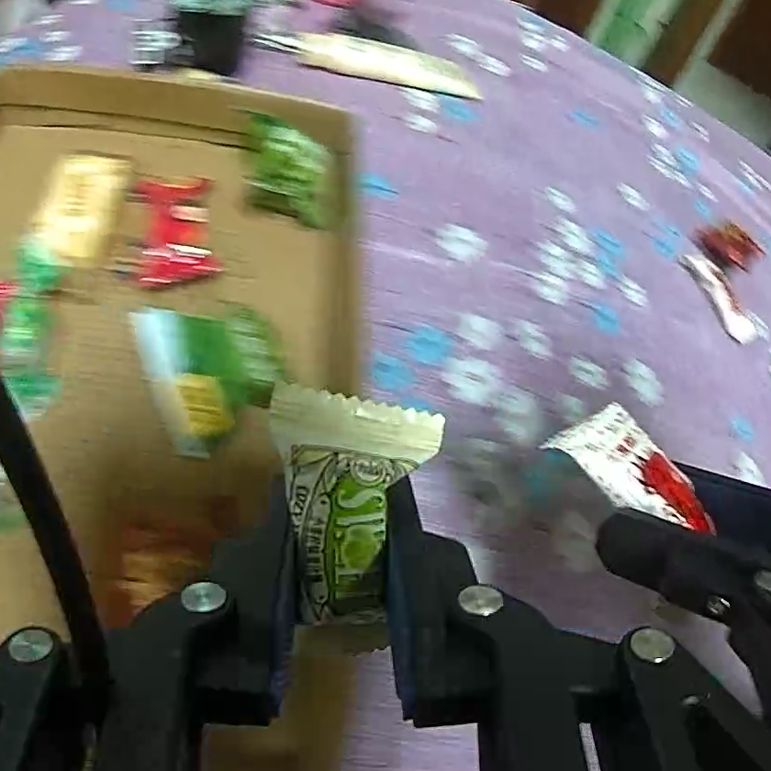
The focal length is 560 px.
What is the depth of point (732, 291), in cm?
35.1
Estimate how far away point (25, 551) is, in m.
0.16
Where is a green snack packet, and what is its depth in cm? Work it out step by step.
Position in the image: (344, 449)
Edge pixels: (316, 623), (361, 400)
Size in the image = sqrt((361 - 316)**2 + (623 - 400)**2) = 227 px
Physical size ~ 4.4 cm
Depth = focal length * physical size / size in the image = 560 * 4.4 / 227 = 10.9 cm
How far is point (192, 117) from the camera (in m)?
0.27
